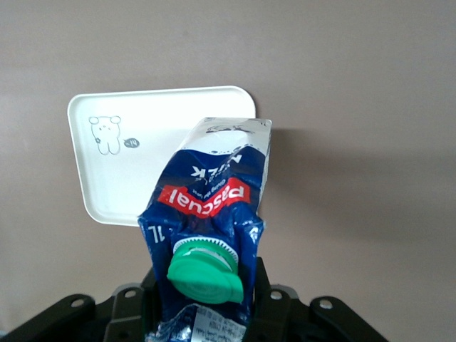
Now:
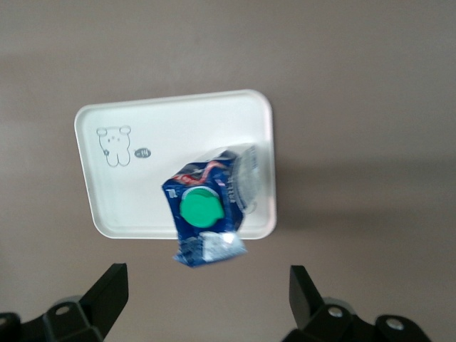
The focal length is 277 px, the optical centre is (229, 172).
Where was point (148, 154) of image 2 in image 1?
[137, 145]
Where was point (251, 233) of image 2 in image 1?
hidden
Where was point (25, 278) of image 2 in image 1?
[25, 255]
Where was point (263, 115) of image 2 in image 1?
[248, 111]
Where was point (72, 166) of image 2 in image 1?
[66, 152]
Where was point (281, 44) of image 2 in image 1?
[267, 40]
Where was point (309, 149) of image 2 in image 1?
[292, 147]
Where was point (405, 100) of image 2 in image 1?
[392, 103]
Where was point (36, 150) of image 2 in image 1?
[34, 135]
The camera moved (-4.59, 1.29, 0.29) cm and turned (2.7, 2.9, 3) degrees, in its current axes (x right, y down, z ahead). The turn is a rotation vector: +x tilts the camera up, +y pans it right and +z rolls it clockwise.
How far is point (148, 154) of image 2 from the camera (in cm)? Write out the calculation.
Match in image 1: (137, 145)
Lens distortion: small
Without the rotation = (137, 145) rotated by (-2.7, -2.9, -3) degrees = (120, 163)
Shift in x = 120 - 148 = -28 px
Pixels from centre = 120 - 229 = -109 px
Depth = (focal length * move right - pixels from centre * move ahead) / shift = (277 * (-4.59) - (-109) * 0.29) / (-28) = (-1271.43 - (-31.61)) / (-28) = -1239.82 / (-28) = 44.3 cm
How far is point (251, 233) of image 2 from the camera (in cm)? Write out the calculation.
Match in image 1: hidden, so can't triangulate
Estimated depth ~ 42.2 cm
